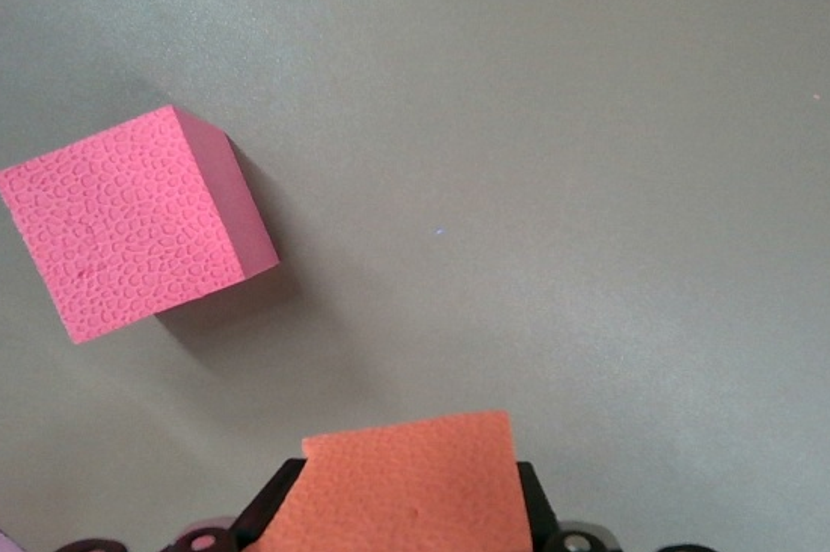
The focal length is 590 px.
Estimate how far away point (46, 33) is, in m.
0.232
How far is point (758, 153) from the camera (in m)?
0.263
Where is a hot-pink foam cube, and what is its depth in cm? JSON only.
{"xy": [130, 222], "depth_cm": 18.6}
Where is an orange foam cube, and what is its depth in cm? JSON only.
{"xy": [402, 499], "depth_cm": 12.0}
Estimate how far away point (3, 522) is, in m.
0.254
